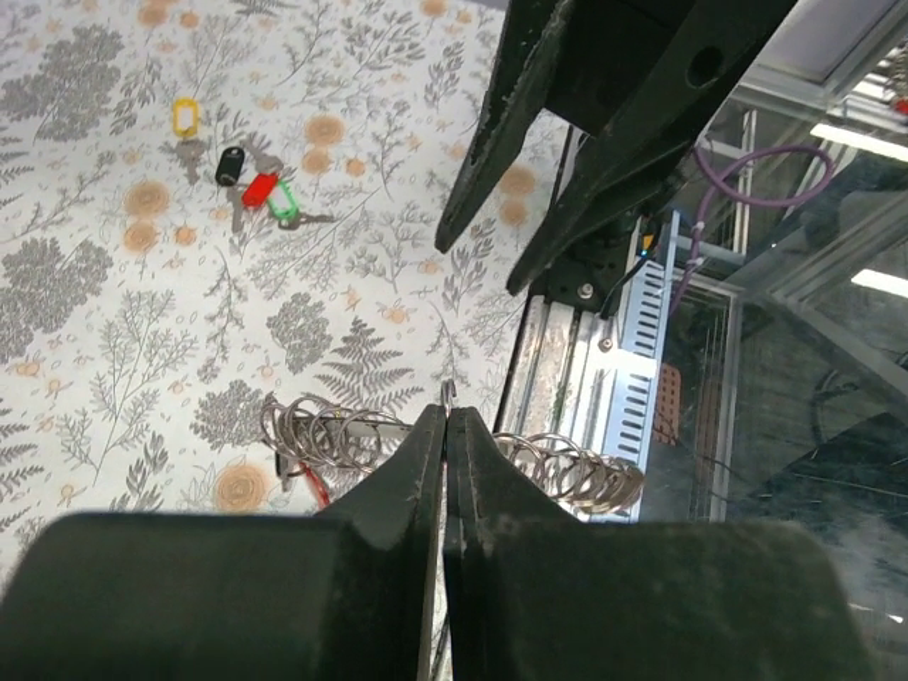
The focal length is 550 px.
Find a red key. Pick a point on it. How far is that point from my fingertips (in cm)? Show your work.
Where the fingertips would meet: pixel (443, 417), depth ~ 14.9 cm
Red key: pixel (257, 192), depth ~ 52.0 cm
Forward = object depth - fingertip depth = 52.0 - 14.9 = 37.1 cm
Right of the fingertips ~ -18.5 cm
Down from the fingertips ~ -16.6 cm
Distance = sqrt(forward**2 + right**2 + down**2) = sqrt(37.1**2 + (-18.5)**2 + (-16.6)**2) = 44.7 cm
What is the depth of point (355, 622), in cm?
3.9
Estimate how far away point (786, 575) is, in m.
0.03
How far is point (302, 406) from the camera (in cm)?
45.7
